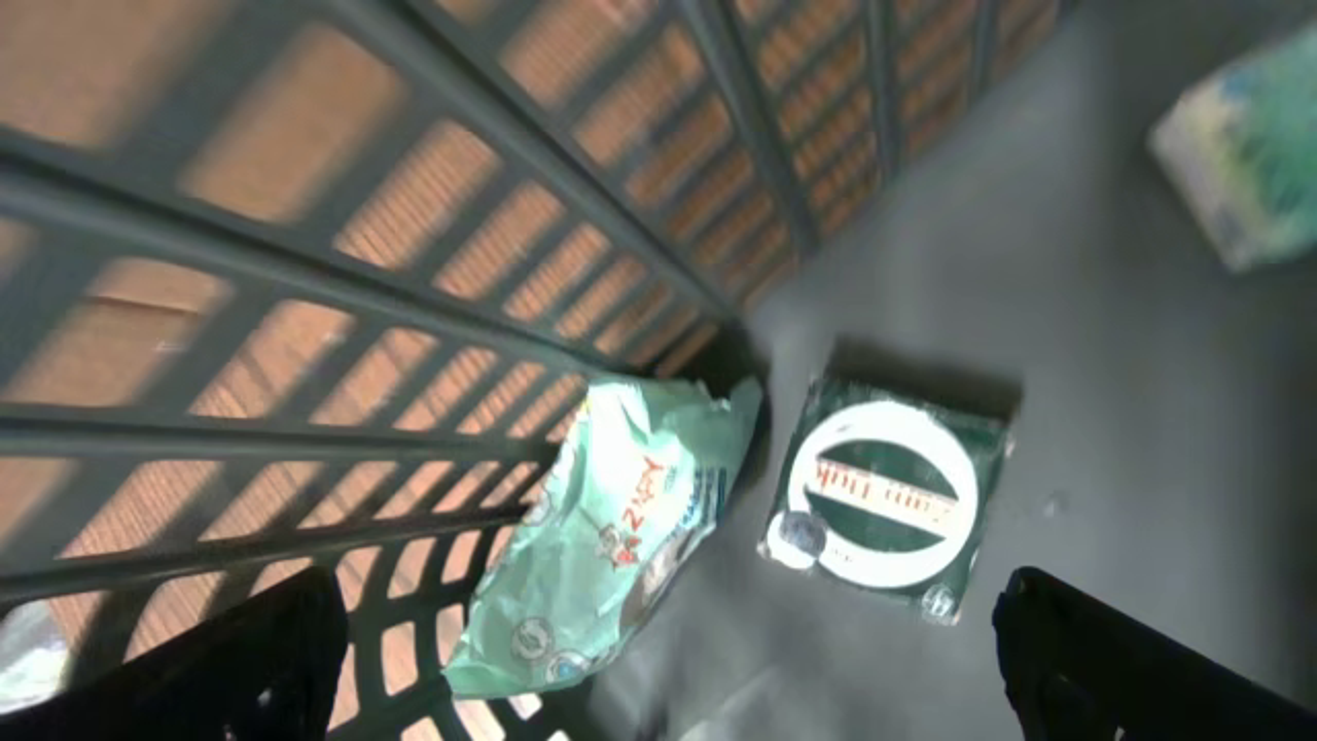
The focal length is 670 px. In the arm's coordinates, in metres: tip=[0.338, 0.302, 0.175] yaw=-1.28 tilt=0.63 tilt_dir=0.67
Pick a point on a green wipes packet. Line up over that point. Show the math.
Green wipes packet: at (620, 521)
Going straight down, the gripper lands at: (762, 521)
Offset right in the image ≈ -0.041 m
Offset up in the image ≈ 0.001 m
Image right, in the arm's axes = (cos(yaw), sin(yaw)) = (cos(-1.28), sin(-1.28)) = (0.287, -0.958)
Image up, in the arm's axes = (-sin(yaw), cos(yaw)) = (0.958, 0.287)
Move = offset right × image right + offset up × image up = -0.041 × (0.287, -0.958) + 0.001 × (0.958, 0.287) = (-0.011, 0.040) m
Goal = tip + move = (0.338, 0.302) + (-0.011, 0.040) = (0.327, 0.342) m
Distance to move = √((-0.011)² + 0.040²) = 0.041 m
Lined up before moving (within 0.02 m)? 0.041 ≥ 0.02, so no
